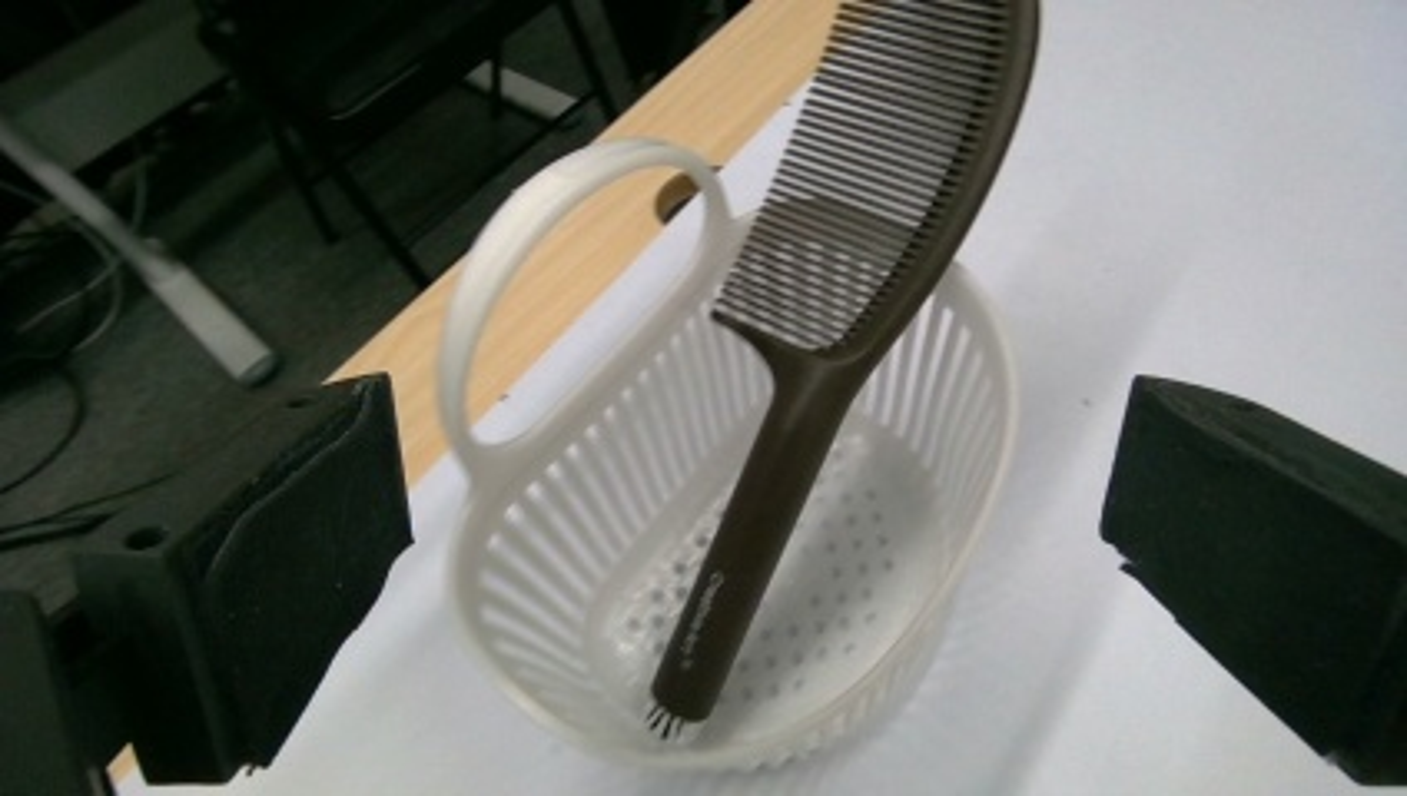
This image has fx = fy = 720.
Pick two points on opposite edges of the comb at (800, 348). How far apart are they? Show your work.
Real span ≈ 4.5 cm
Edge pixels: (714, 312), (867, 377)
Span in pixels = √((867 - 714)² + (377 - 312)²) = 166 px
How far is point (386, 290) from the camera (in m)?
1.253
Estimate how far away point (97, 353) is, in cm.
127.8
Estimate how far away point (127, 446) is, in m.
1.156
